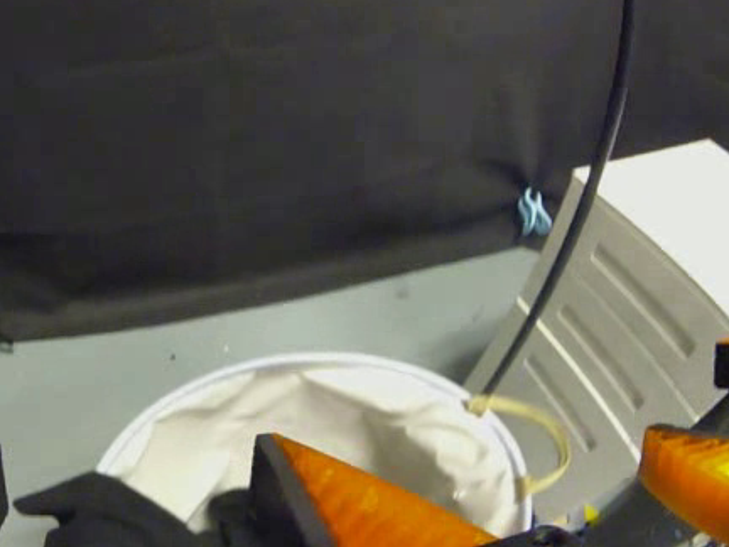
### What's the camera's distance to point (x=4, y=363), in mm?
It's roughly 930 mm from the lens.

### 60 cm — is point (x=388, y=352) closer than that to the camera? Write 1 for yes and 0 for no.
0

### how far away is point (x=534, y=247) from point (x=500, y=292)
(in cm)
approx 28.7 cm

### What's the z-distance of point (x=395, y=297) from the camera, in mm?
Looks like 1426 mm.

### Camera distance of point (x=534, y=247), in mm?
Estimated at 1734 mm.

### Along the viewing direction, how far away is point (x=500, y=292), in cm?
155.4 cm from the camera.

